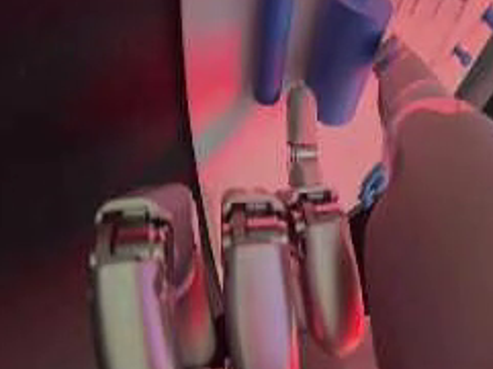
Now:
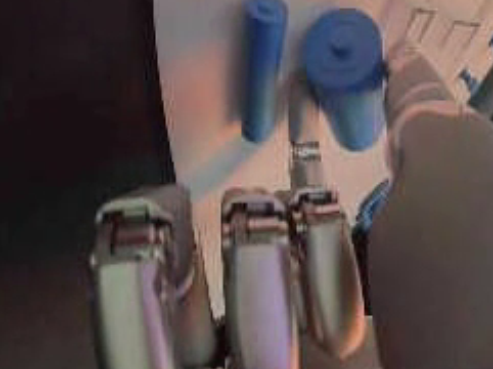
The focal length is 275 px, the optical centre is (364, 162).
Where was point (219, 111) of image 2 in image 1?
[235, 79]
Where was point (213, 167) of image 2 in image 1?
[228, 132]
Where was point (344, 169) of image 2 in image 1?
[348, 143]
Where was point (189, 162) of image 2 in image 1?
[206, 130]
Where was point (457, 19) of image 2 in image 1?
out of view
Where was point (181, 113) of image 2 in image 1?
[200, 83]
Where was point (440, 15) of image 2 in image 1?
out of view
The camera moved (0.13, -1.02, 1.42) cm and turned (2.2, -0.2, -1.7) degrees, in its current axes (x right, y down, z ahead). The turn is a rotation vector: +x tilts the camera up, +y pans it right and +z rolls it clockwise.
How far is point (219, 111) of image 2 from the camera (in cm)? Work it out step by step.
Same point in image 1: (235, 79)
Lens distortion: too large to triangulate
Depth by eye ≈ 10.6 cm
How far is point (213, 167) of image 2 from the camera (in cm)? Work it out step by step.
Same point in image 1: (228, 132)
Lens distortion: too large to triangulate
Depth by eye ≈ 12.5 cm
